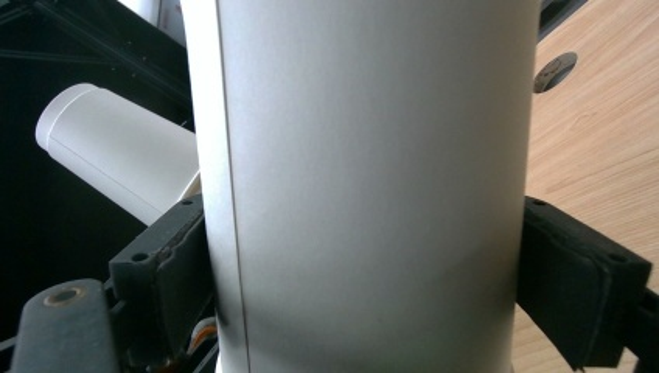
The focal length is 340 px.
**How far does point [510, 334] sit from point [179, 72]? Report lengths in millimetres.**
The segment joining point [179, 72] and point [510, 334] has a length of 2147 millimetres.

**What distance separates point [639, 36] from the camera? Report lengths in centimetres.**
The z-distance from the camera to point [639, 36] is 27.7 centimetres.

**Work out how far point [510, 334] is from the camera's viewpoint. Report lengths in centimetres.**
Looking through the camera, point [510, 334] is about 7.8 centimetres away.

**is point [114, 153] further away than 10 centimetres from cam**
Yes.

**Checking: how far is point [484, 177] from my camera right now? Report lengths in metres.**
From the viewpoint of this photo, point [484, 177] is 0.060 metres away.

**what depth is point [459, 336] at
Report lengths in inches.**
The distance between the lens and point [459, 336] is 2.6 inches.

